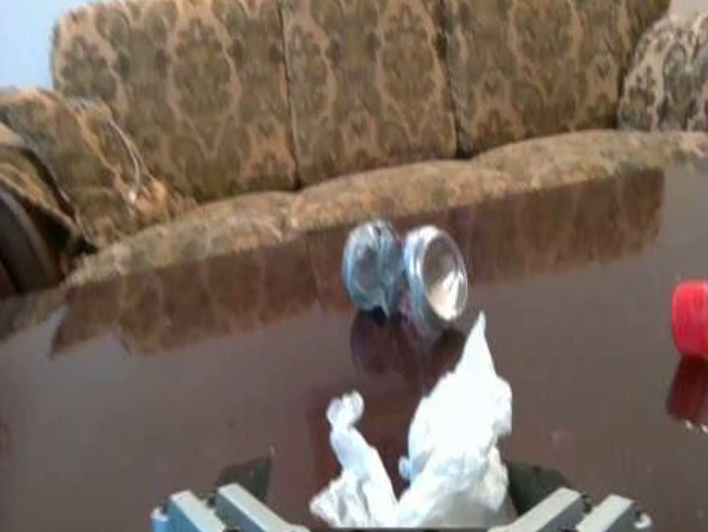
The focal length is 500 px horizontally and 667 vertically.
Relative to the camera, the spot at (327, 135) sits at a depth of 1.629 metres.
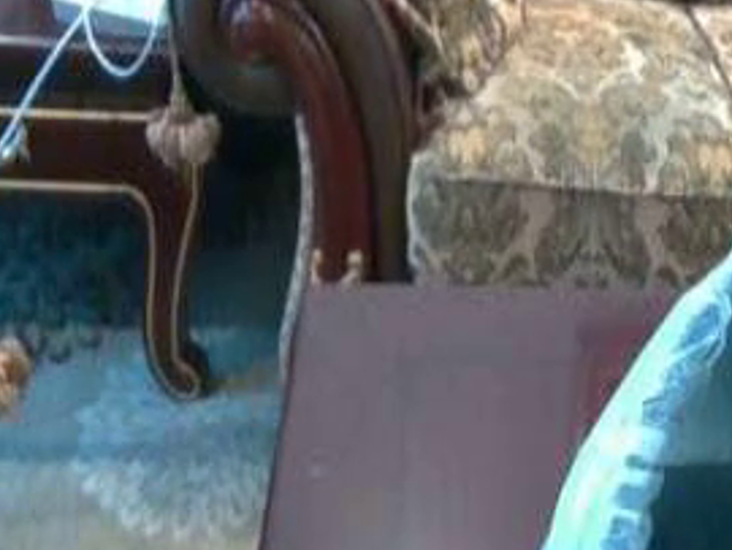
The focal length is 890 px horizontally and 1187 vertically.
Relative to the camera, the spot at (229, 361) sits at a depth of 1.689 metres.
